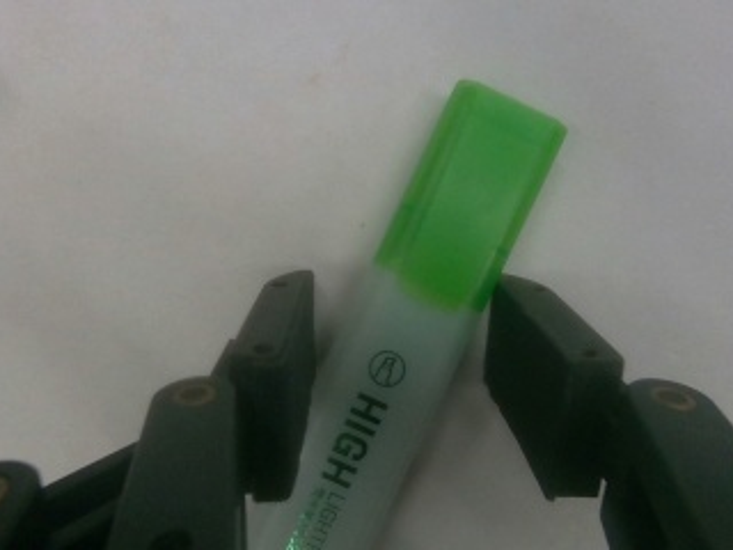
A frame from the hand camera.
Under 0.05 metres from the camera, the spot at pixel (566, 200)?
no

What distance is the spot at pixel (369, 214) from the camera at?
0.109 metres

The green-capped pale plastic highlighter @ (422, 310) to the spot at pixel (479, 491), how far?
0.048 metres

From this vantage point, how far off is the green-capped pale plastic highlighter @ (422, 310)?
0.097 metres

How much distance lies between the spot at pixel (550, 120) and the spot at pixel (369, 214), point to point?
0.041 metres

